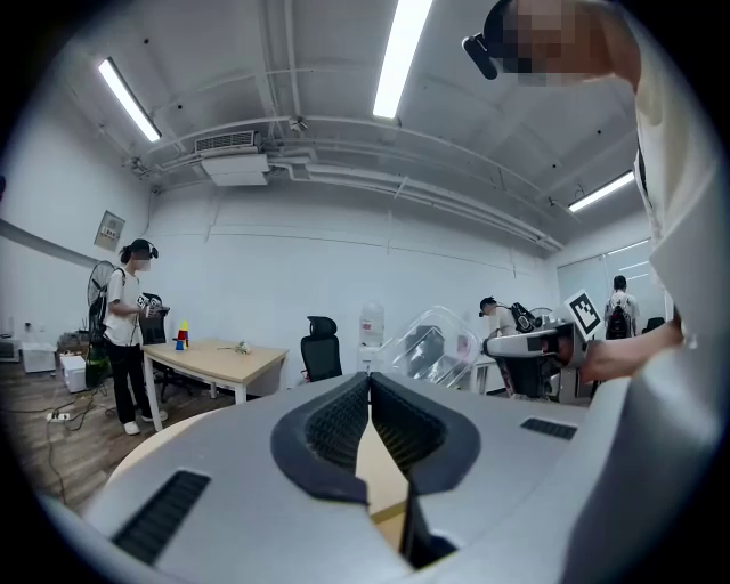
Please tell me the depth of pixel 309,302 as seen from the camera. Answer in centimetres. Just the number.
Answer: 198.1
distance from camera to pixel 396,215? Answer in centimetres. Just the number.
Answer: 234.6
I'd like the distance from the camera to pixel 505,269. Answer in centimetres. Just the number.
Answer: 254.1
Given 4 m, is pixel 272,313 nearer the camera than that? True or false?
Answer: True
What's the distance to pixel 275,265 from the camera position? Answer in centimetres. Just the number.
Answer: 200.0
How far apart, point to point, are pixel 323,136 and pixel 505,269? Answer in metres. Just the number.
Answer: 3.558
